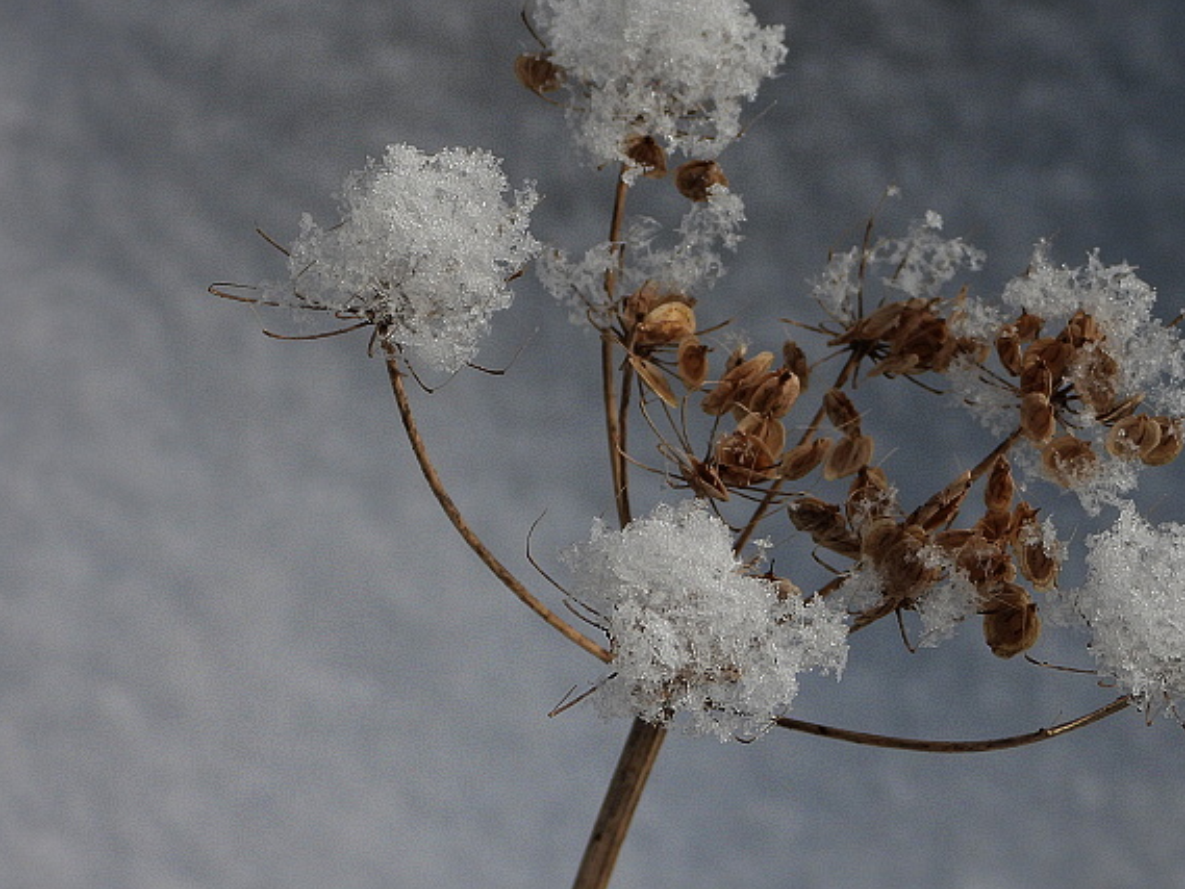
the branching stalk seen at (x=469, y=529), width
0.001m

